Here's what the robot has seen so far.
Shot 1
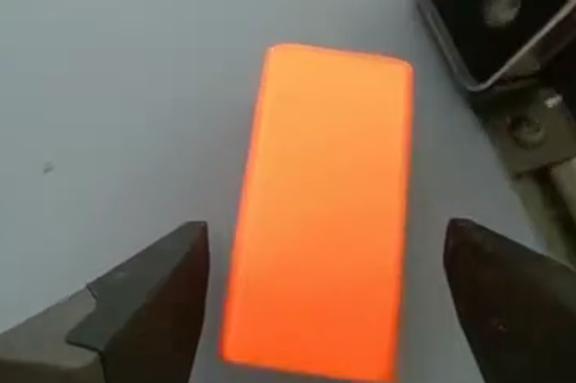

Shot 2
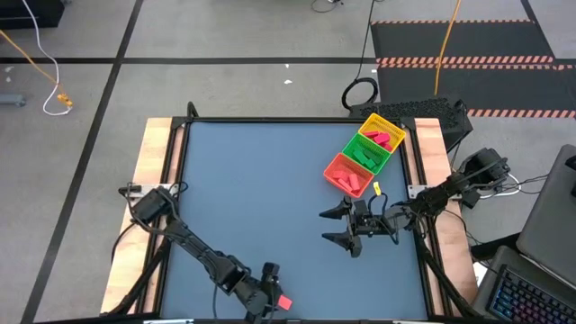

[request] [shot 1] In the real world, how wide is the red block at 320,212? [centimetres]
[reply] 3.1 centimeters
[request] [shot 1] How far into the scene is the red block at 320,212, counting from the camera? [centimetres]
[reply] 9.5 centimeters
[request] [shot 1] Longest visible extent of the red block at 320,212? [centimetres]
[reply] 6.1 centimeters
